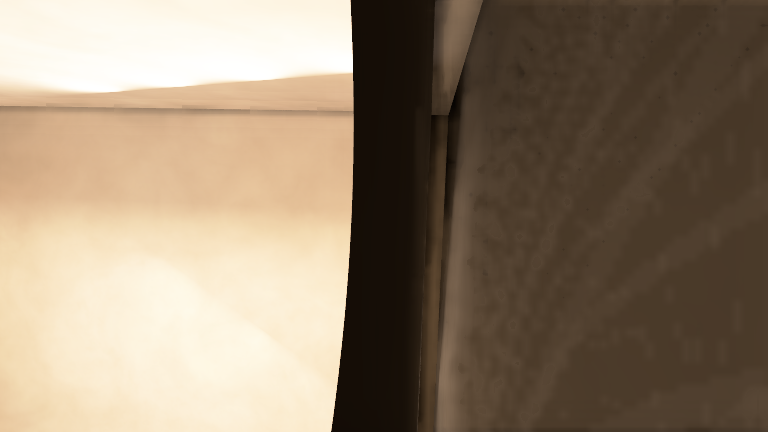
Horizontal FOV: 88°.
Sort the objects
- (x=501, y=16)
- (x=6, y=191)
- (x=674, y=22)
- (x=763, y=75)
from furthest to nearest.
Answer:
1. (x=6, y=191)
2. (x=501, y=16)
3. (x=674, y=22)
4. (x=763, y=75)

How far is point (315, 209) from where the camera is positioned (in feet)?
6.308

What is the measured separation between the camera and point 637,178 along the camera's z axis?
0.479ft

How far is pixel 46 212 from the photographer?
6.860 feet

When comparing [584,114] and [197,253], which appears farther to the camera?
[197,253]

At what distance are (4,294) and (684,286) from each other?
3.013m

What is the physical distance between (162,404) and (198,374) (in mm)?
280

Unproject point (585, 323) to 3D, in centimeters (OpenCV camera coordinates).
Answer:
(9.5, 5.1, 18.7)

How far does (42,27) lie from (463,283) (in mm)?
1063

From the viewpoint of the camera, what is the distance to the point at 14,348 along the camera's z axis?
2.194m

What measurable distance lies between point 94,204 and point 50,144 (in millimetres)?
384

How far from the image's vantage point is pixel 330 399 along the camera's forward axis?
2008 millimetres

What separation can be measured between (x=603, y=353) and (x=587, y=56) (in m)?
0.142

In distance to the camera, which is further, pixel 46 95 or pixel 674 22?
pixel 46 95

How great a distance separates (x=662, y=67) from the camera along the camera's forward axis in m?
0.133

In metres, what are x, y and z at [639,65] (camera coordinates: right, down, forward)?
(0.096, -0.056, 0.148)

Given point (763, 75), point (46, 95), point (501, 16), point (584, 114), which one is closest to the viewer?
point (763, 75)

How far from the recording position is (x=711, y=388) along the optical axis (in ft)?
0.342

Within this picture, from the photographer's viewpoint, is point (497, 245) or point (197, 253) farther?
point (197, 253)

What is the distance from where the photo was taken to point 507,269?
370mm

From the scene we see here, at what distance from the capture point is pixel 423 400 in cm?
203.6

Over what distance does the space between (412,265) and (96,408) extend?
110.10 inches

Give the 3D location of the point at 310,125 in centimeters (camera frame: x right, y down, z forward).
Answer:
(-35.0, -43.1, 188.6)
